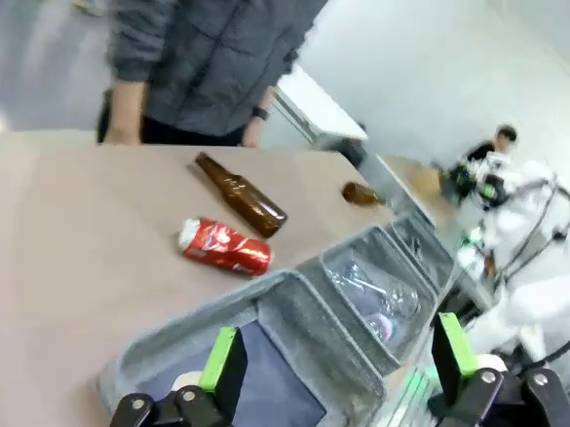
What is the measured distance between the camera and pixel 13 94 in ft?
5.264

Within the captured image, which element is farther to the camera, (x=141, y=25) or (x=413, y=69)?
(x=413, y=69)

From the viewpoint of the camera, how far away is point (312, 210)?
0.789m

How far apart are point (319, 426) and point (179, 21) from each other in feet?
2.245

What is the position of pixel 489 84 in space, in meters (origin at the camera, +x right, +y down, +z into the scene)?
(2.306, -1.517, 3.362)

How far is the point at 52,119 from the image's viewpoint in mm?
1743

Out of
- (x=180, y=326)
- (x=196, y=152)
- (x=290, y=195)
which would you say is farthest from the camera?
(x=290, y=195)

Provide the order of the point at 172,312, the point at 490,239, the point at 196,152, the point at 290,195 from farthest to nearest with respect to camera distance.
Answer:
the point at 490,239, the point at 290,195, the point at 196,152, the point at 172,312

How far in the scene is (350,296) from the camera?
2.020ft

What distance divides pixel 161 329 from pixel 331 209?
62.9 centimetres

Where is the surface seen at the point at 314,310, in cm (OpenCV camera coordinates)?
(3.8, 12.7, 44.6)

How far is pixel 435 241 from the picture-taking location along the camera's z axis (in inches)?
39.56

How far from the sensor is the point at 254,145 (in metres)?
0.859

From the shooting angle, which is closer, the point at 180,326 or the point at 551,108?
the point at 180,326

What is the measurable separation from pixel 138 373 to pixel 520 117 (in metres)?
4.136

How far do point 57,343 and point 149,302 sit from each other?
12.5 cm

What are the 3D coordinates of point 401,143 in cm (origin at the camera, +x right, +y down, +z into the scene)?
(133.1, -81.7, 382.8)

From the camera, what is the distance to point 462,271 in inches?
74.96

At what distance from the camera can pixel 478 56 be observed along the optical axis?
341.1cm

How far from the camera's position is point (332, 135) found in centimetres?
145.7

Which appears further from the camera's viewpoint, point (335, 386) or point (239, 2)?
point (239, 2)

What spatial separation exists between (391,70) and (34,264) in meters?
4.136

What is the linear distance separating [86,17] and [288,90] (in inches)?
114.69
